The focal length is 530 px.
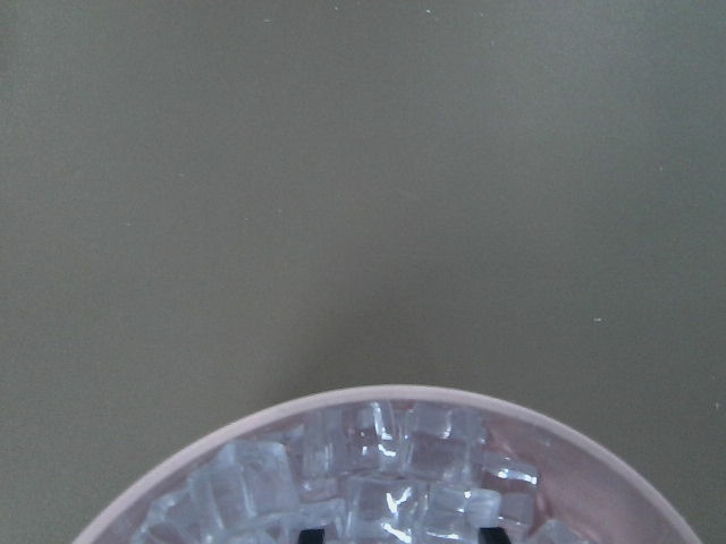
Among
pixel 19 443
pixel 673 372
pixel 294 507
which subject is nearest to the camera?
pixel 294 507

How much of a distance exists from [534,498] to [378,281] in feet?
0.341

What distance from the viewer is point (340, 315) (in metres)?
0.229

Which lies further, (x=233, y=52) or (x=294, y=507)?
(x=233, y=52)

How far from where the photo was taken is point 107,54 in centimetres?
22.9

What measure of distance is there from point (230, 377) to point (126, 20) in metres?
0.163

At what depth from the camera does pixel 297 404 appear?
17.3 cm

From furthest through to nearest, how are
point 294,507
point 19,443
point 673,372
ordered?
1. point 673,372
2. point 19,443
3. point 294,507

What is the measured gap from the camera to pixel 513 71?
0.248 metres

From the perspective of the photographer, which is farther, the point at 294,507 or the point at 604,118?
the point at 604,118

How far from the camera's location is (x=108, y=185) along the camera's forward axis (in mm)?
224

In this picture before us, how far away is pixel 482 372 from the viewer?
0.234m

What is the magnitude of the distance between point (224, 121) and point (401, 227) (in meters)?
0.091

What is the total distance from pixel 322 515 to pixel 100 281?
0.132 m

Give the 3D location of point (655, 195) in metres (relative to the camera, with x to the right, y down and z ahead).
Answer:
(0.138, -0.038, 0.250)

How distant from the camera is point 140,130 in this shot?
0.228 meters

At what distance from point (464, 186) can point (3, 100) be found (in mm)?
202

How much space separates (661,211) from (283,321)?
0.184 metres

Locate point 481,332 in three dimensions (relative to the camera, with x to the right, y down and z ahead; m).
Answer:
(0.053, 0.026, 0.235)

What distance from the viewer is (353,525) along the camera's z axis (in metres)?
0.172

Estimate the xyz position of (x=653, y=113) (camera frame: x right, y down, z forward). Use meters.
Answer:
(0.140, -0.078, 0.253)

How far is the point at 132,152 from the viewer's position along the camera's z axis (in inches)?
8.92
